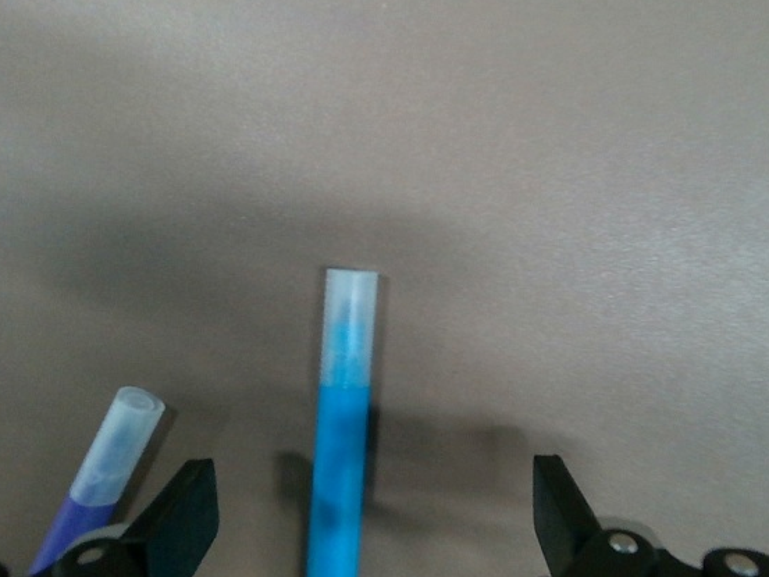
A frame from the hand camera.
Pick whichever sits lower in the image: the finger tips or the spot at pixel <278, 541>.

The spot at pixel <278, 541> is lower in the image.

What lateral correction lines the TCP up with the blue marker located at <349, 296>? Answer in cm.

0.7 cm left.

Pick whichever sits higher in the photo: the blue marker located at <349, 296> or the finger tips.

In the photo, the blue marker located at <349, 296> appears higher than the finger tips.

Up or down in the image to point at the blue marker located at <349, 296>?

Looks like up.

